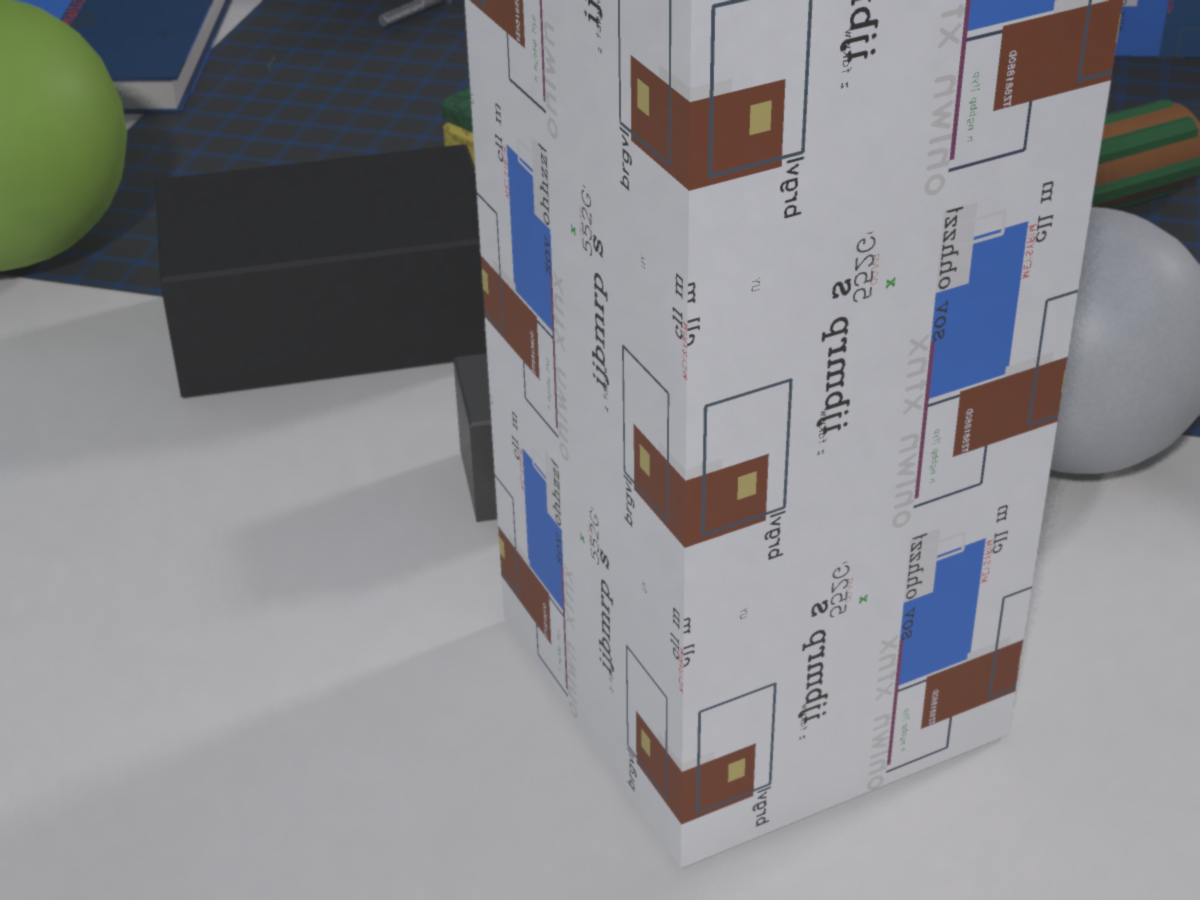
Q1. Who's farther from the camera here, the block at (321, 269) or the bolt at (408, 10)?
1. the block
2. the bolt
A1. 2

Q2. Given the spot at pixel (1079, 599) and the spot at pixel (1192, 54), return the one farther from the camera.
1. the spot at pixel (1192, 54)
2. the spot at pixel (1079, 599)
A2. 1

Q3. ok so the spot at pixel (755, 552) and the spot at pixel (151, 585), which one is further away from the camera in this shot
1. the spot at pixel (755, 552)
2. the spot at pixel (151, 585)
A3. 2

